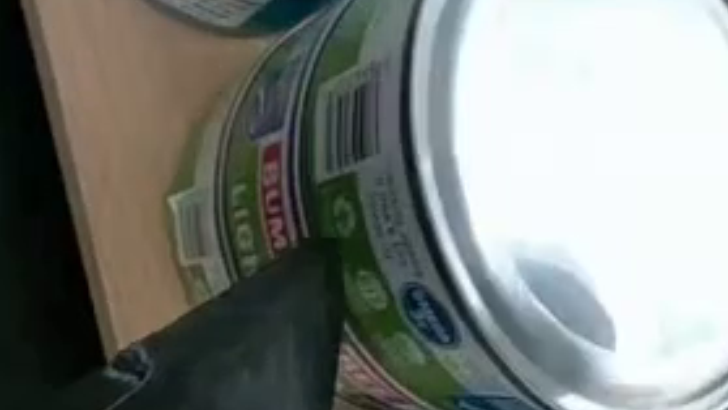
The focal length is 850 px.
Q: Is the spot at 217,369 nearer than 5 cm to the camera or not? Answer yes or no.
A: no
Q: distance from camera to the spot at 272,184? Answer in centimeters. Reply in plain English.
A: That's 13 cm.
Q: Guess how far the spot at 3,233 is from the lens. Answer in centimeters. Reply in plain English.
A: Somewhere near 21 cm.
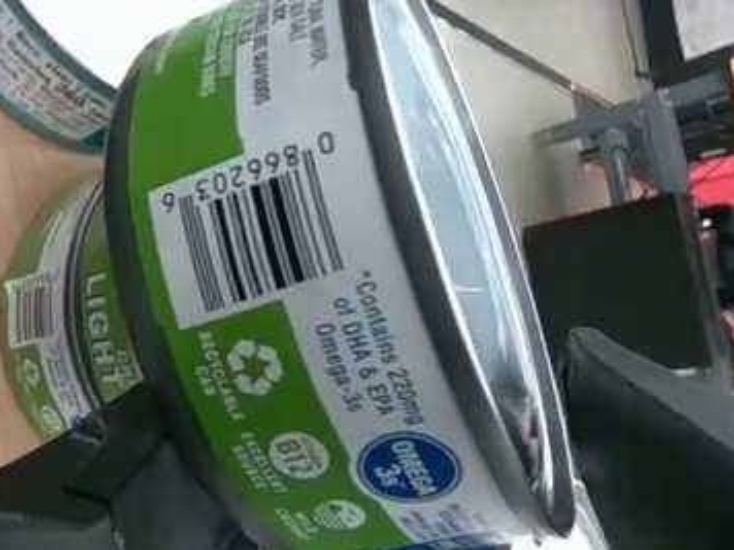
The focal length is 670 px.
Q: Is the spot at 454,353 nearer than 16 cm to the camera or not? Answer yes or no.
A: yes
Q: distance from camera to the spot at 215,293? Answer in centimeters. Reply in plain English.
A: That's 8 cm.
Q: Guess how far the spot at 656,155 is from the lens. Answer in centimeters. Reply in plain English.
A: Somewhere near 254 cm.
